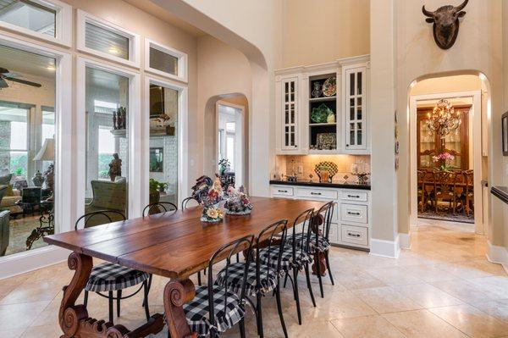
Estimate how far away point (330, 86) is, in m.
4.73
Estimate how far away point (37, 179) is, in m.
3.81
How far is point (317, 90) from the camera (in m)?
4.86
